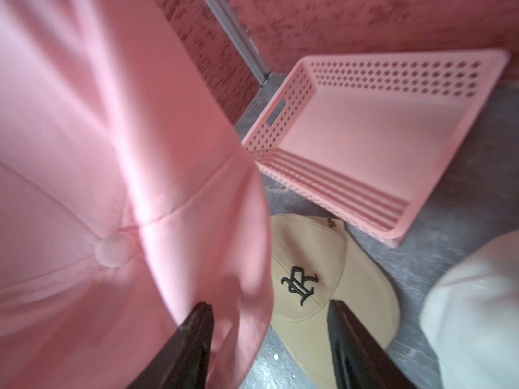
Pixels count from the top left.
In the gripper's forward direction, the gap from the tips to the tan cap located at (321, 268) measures 164 millimetres.
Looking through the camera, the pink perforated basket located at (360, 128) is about 417 millimetres away.
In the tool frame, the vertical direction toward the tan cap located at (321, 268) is down.
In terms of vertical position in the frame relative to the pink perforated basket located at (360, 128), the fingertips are further down.
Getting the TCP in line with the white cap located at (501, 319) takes 172 millimetres to the right and 64 millimetres down.
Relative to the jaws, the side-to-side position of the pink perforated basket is 175 millimetres to the right.
